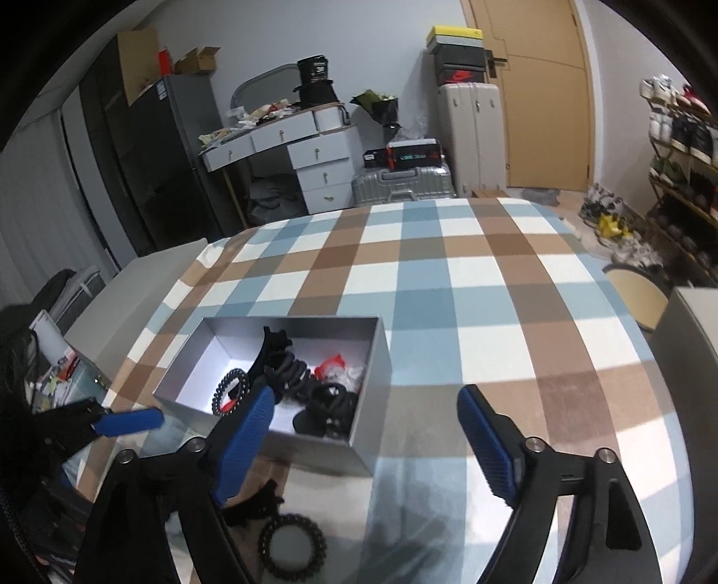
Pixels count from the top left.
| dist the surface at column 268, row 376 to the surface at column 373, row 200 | 117.5 cm |
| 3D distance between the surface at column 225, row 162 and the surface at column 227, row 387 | 167.1 cm |
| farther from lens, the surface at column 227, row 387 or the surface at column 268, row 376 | the surface at column 227, row 387 |
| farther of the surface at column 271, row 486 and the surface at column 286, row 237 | the surface at column 286, row 237 |
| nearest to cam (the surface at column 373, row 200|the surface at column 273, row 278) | the surface at column 273, row 278 |
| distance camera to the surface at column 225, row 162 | 136.3 cm |
